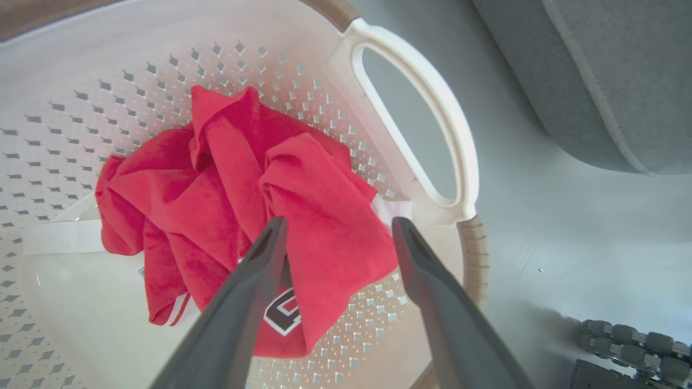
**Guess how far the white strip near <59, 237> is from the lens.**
Around 8 inches

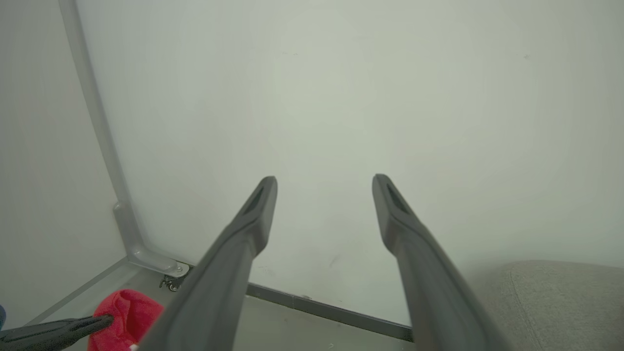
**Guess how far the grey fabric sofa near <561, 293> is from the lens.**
Around 11 inches

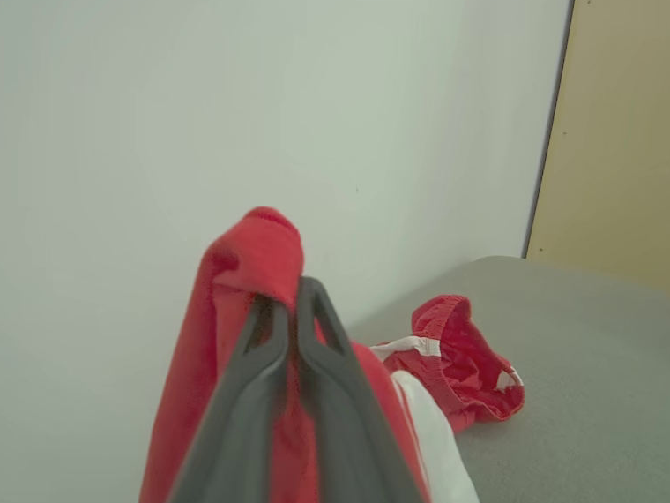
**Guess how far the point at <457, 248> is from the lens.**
Around 52 inches

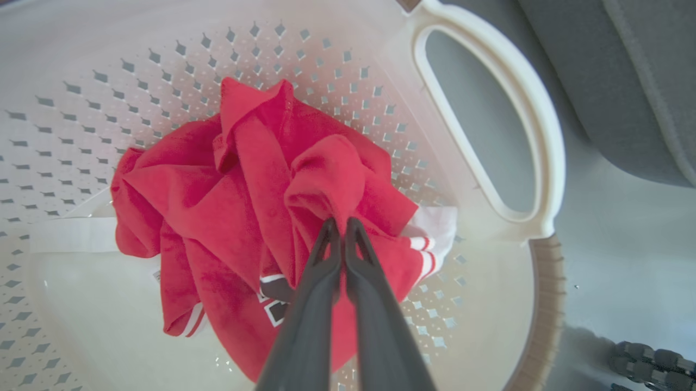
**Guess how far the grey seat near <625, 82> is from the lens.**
Around 9 inches

